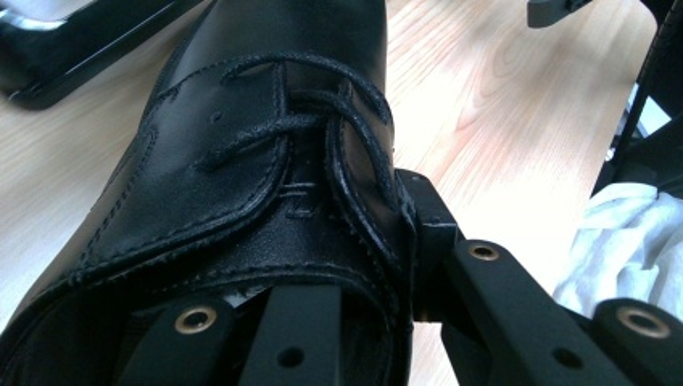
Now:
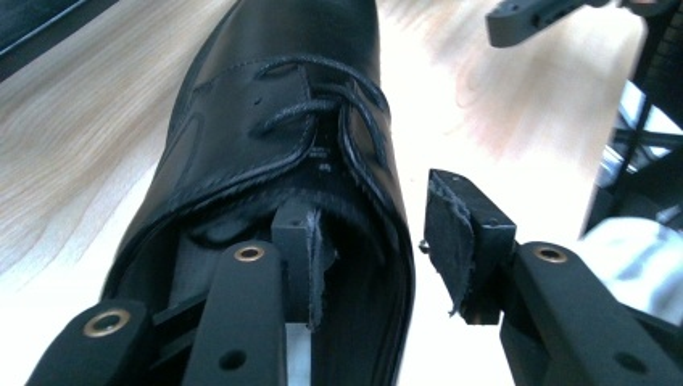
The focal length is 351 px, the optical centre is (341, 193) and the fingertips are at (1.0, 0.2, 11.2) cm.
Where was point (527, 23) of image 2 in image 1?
[561, 6]
